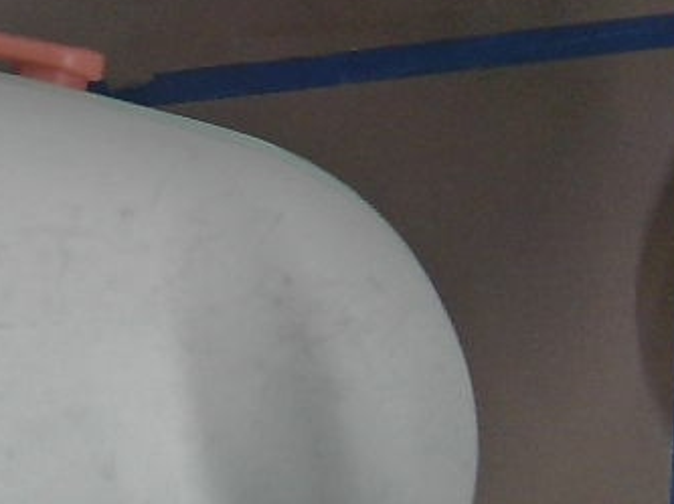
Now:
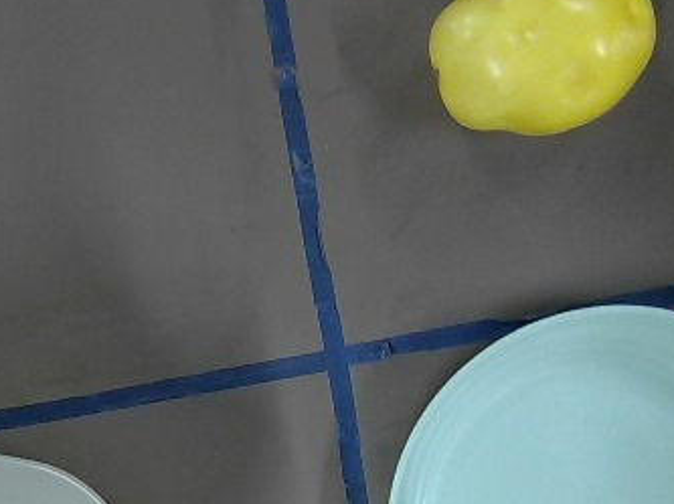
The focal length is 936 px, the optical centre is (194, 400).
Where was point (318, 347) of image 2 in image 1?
out of view
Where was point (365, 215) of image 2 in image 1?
out of view
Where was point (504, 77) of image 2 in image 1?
out of view
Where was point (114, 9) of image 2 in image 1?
out of view
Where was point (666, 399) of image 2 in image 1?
out of view
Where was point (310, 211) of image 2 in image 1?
out of view
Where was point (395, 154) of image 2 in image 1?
out of view
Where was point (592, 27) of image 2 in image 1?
out of view
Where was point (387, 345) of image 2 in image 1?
out of view
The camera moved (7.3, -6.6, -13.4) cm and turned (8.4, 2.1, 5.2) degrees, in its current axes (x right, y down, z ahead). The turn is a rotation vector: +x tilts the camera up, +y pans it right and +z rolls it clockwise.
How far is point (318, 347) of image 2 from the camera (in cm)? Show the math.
Same point in image 1: out of view, so can't triangulate
Depth ~ 44.4 cm
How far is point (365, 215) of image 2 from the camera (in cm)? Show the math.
Same point in image 1: out of view, so can't triangulate
Depth ~ 43.3 cm
